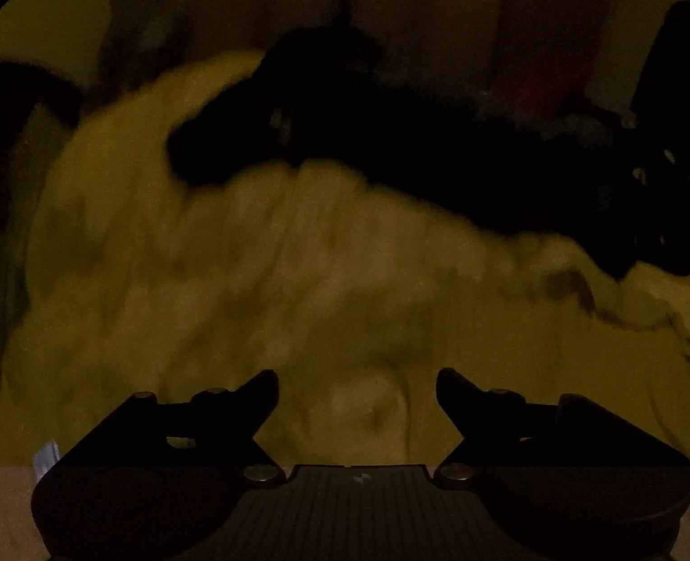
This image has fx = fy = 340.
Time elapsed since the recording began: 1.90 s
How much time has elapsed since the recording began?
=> 1.90 s
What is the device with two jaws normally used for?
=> It is normally used for grasping and holding objects.
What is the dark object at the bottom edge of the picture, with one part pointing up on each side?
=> It is a robotic or hand-held gripper.
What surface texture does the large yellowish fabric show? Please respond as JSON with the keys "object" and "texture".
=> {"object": "large yellowish fabric", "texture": "wrinkled"}
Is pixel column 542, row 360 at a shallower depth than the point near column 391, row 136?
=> yep
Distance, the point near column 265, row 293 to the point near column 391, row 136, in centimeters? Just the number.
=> 25.2
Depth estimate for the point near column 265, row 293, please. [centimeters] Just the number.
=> 36.3
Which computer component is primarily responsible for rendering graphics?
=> The graphics processing unit (GPU).
